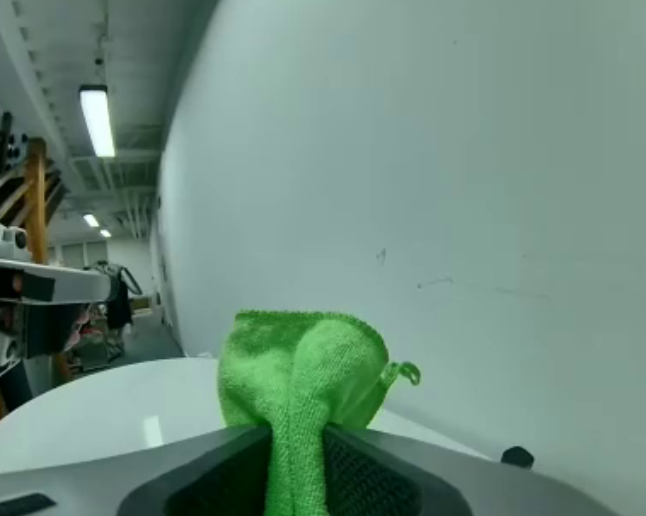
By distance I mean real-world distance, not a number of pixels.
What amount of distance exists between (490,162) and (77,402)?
28.93 inches

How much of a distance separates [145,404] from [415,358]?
0.45 metres

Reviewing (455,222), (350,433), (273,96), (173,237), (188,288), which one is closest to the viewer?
(350,433)

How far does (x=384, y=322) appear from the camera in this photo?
0.34 metres

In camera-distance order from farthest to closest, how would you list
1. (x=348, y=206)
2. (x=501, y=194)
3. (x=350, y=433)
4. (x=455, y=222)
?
1. (x=348, y=206)
2. (x=455, y=222)
3. (x=501, y=194)
4. (x=350, y=433)

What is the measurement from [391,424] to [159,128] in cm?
314.3

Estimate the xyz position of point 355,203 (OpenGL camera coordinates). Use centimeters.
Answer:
(4.7, 7.9, -37.4)

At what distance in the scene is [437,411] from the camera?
26.8cm

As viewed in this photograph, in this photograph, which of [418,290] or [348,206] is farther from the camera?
[348,206]

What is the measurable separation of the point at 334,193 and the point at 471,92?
0.755 ft

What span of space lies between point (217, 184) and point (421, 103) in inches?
31.05

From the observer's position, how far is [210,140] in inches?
36.74

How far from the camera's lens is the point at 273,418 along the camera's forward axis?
96 mm

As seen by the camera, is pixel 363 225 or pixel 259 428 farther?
pixel 363 225

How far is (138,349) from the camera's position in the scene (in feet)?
8.74

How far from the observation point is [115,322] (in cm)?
276.6

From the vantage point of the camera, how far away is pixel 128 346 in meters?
2.75

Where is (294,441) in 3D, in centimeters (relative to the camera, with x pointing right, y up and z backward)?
(-1.1, -7.6, -9.0)

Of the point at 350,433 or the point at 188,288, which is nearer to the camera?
the point at 350,433

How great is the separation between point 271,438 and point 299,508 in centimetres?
3.5

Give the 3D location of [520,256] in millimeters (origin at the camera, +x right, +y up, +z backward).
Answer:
(181, 7, -209)

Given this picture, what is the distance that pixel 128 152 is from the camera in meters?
2.31

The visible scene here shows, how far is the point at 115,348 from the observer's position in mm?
2440
